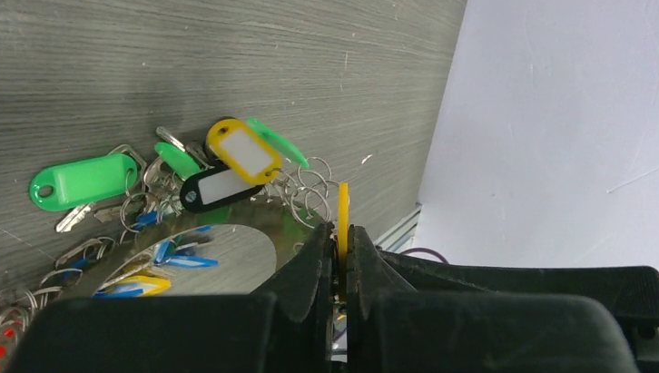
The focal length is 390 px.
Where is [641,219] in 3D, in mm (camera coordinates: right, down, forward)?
(503, 53, 608)

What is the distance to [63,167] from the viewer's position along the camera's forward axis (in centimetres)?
18.2

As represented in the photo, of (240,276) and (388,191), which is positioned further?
(388,191)

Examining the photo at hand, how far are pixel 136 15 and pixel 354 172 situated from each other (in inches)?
12.32

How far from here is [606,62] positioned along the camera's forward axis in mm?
583

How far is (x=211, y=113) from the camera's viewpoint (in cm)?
25.2

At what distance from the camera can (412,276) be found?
165mm

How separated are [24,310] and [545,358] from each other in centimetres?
22.7

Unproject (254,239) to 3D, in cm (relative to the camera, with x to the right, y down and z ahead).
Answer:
(-6.3, 4.5, 33.7)

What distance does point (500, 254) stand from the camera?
2.410 ft

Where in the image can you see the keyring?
[241, 153]

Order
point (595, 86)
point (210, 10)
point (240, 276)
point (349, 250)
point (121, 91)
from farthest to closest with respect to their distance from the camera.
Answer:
point (595, 86) → point (240, 276) → point (210, 10) → point (121, 91) → point (349, 250)

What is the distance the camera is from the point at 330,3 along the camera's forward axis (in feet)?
1.060

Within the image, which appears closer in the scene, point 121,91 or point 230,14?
point 121,91

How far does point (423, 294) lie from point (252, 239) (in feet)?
1.023

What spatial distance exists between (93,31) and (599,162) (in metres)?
0.704

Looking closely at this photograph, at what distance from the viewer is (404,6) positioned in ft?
1.457

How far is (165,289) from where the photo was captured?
254mm

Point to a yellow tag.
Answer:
(343,207)
